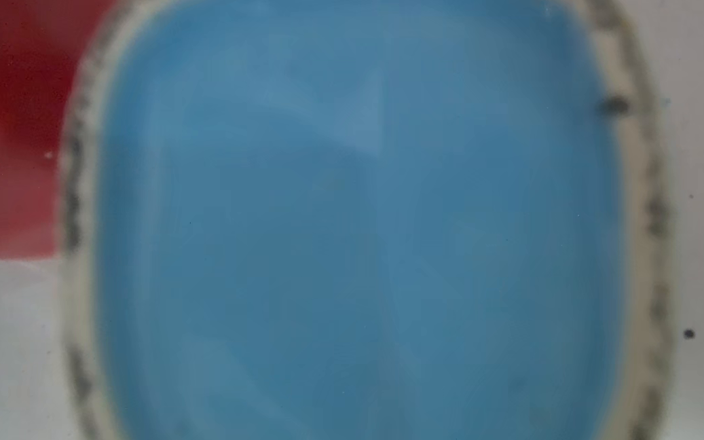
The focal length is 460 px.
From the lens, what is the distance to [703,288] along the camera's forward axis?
0.117 metres

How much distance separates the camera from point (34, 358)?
0.171 meters

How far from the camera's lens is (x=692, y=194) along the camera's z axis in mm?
118

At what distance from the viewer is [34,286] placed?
0.172 m

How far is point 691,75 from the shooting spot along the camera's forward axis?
0.118 meters

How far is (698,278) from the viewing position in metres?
0.117

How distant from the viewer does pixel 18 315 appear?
0.569 feet
